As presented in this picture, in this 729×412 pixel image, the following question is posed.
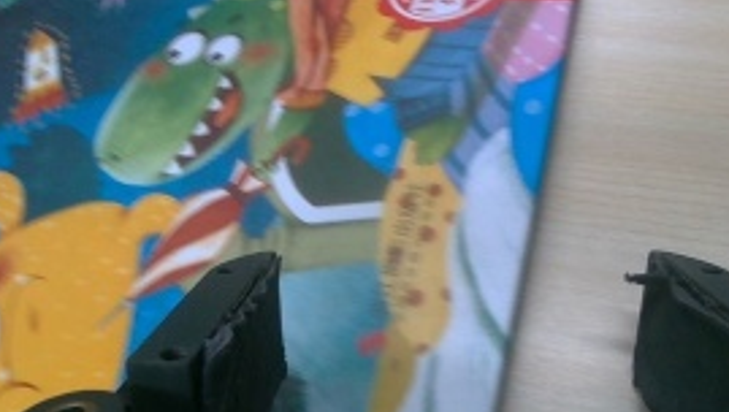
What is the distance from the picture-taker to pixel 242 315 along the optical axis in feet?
0.268

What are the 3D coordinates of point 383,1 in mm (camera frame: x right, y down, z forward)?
(6, -62, 184)

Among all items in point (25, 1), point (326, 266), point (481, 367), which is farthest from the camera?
point (25, 1)

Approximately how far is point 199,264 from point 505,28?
0.104 metres

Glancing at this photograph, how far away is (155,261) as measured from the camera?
0.517ft

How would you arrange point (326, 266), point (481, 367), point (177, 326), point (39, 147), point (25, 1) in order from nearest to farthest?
point (177, 326)
point (481, 367)
point (326, 266)
point (39, 147)
point (25, 1)

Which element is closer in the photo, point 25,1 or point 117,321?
point 117,321

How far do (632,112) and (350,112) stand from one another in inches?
2.86

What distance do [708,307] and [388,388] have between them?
67mm

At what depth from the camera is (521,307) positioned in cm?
12.3

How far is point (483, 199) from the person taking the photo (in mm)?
139

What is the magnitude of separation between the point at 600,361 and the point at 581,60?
81mm

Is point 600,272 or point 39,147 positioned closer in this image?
point 600,272

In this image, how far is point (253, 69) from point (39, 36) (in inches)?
3.90

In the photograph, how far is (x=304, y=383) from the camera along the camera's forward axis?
4.76 inches

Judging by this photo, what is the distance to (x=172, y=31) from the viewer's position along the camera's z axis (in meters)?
0.207

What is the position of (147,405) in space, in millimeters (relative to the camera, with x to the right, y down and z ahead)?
(-24, 22, 66)

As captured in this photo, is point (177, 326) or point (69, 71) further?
point (69, 71)

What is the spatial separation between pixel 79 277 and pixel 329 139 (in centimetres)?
7.7

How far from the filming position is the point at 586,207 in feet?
0.428

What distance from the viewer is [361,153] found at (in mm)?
156

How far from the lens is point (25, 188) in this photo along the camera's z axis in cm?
18.8

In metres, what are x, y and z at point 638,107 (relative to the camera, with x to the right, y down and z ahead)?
(0.067, -0.024, 0.141)
